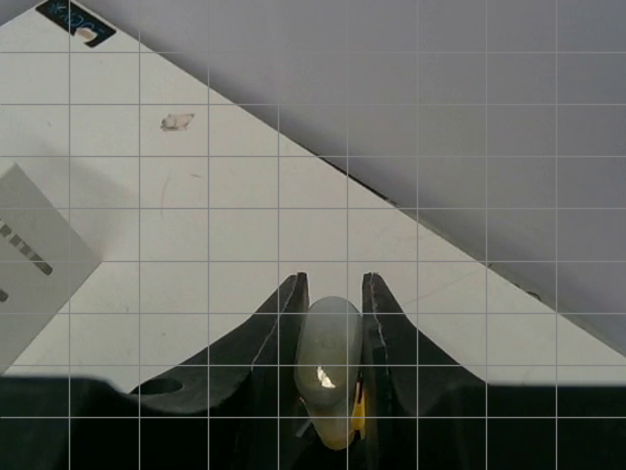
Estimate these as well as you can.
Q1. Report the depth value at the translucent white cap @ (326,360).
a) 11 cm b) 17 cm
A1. a)

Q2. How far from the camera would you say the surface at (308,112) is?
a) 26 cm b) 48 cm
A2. b)

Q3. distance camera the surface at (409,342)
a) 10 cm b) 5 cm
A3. a)

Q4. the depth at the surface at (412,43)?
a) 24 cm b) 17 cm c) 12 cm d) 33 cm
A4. d)

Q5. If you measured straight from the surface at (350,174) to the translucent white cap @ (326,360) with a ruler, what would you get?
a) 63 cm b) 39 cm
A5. b)

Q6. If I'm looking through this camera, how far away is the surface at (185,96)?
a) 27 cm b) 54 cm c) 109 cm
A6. b)

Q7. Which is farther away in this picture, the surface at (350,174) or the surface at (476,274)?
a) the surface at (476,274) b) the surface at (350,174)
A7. b)

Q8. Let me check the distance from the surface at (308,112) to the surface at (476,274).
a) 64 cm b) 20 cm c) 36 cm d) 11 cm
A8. b)

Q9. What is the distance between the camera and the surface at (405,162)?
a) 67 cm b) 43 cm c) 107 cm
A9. b)

